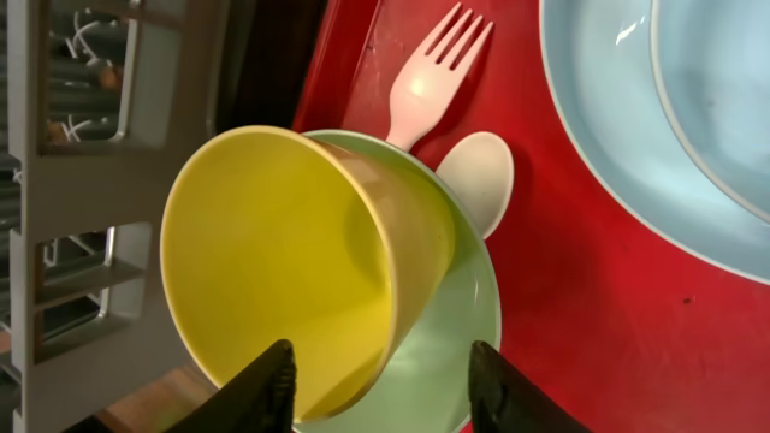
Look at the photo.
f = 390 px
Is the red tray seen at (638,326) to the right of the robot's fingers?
Yes.
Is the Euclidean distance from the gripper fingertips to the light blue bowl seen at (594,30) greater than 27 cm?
No.
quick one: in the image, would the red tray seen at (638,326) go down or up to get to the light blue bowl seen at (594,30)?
Up.
